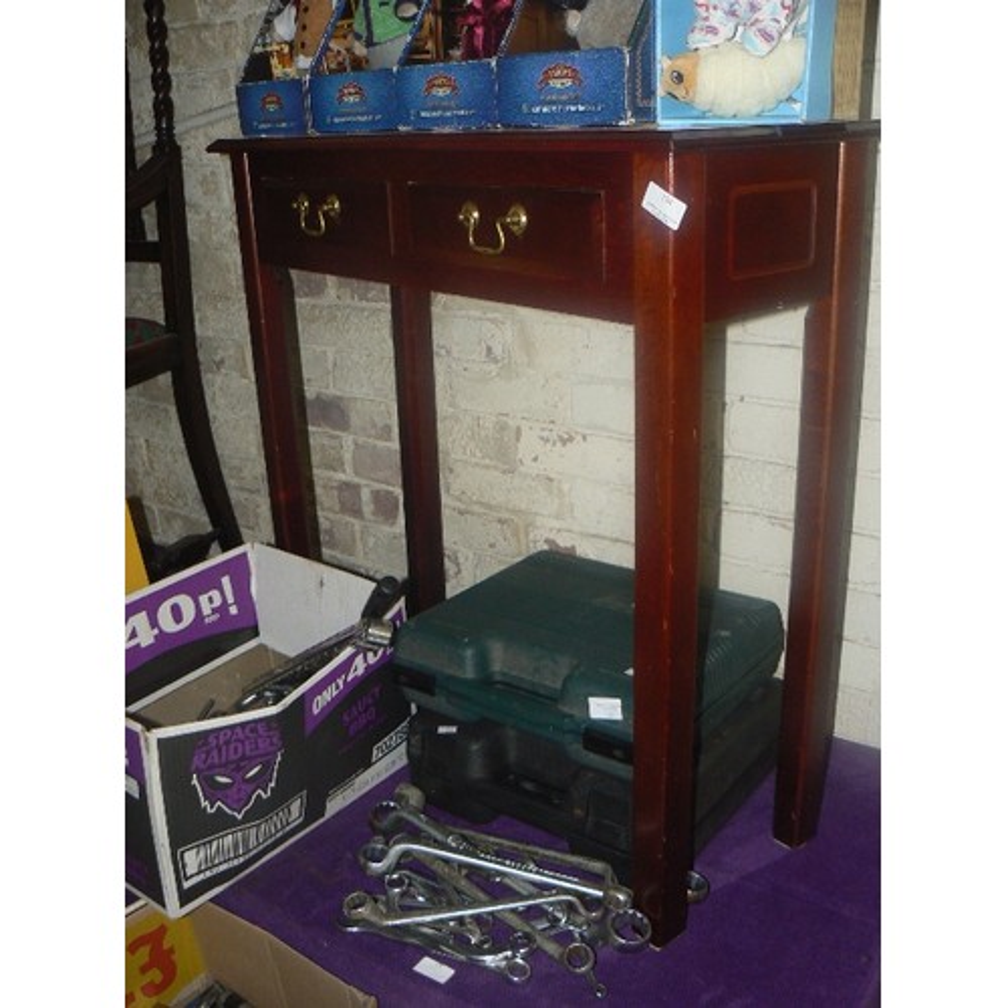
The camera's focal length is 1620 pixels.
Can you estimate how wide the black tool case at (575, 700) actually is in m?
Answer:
Roughly 0.39 m.
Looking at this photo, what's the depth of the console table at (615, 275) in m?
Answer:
I'd say 1.40 m.
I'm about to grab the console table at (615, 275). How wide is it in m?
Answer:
Just about 0.71 m.
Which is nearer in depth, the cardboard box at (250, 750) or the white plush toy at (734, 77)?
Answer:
Going with the white plush toy.
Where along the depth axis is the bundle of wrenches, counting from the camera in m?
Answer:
Its depth is about 1.63 m.
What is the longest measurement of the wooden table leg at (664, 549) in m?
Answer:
Looks like 0.70 m.
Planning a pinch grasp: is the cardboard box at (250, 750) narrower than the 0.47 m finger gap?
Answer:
Yes
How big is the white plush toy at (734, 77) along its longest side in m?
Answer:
Maybe 0.12 m.
